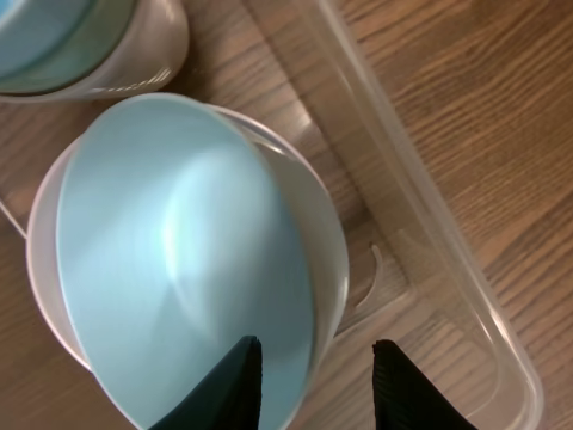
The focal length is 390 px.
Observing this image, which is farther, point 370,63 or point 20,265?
point 20,265

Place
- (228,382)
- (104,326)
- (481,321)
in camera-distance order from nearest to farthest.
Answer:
(228,382) < (104,326) < (481,321)

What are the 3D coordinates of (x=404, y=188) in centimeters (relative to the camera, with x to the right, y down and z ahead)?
(6.2, -1.4, 19.9)

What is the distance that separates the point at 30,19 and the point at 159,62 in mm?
89

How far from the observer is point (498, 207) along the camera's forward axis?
197mm

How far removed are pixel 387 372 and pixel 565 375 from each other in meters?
0.206

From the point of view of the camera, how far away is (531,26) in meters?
0.182

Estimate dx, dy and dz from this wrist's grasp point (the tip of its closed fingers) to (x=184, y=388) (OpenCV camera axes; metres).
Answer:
(-0.044, 0.028, 0.047)

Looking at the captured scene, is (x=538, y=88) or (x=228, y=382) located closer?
(x=228, y=382)

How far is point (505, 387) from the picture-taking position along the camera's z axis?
0.214 m

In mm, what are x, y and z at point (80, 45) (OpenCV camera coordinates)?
(-51, -42, 100)

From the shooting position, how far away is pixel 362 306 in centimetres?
21.1

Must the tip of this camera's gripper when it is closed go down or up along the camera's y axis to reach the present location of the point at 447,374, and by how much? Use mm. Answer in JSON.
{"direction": "down", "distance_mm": 58}

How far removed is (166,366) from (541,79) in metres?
0.216

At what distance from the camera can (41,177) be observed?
0.209m

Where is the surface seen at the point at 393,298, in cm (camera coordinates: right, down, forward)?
(5.9, 4.6, 20.9)

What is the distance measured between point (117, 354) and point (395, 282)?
137mm

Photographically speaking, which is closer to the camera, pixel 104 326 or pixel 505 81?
pixel 104 326

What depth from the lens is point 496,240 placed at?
200mm

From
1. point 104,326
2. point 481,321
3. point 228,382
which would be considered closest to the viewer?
point 228,382

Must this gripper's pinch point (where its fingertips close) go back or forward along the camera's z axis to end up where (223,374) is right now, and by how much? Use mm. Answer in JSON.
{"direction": "back", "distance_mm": 21}

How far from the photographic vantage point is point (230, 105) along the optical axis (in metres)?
0.197

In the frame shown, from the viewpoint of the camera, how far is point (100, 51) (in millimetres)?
109

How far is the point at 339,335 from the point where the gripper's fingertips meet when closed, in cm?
12.6

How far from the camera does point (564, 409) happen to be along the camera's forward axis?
21.4 cm

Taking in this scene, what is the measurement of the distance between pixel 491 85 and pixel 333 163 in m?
0.089

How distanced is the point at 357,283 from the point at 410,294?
0.030 meters
